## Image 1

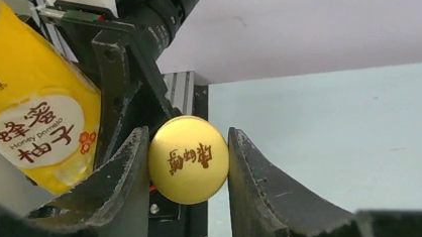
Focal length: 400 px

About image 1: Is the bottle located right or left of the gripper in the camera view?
left
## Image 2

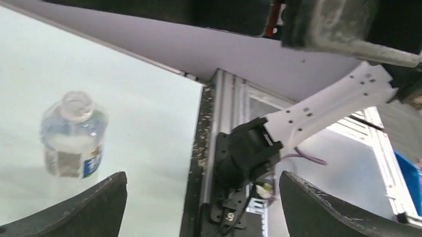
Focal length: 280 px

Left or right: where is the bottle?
left
